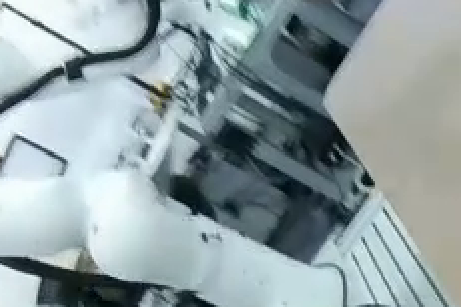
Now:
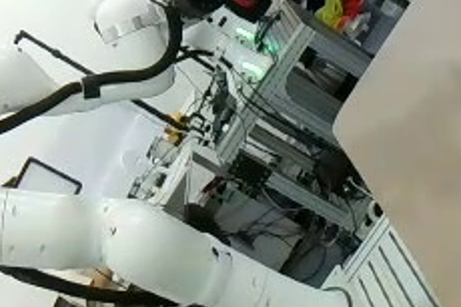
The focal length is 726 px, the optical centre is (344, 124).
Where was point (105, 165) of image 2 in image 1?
[89, 138]
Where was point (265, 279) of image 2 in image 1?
[257, 260]
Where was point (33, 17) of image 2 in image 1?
out of view
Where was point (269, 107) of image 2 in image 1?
[254, 75]
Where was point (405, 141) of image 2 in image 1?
[401, 117]
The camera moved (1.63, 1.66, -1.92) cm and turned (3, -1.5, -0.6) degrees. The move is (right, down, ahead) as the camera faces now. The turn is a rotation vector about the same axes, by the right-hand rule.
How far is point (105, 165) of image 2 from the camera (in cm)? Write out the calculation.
In image 1: (89, 138)
Lens distortion: too large to triangulate
Depth: about 269.3 cm
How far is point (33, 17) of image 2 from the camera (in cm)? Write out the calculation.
In image 1: out of view, so can't triangulate
Depth: about 393.0 cm
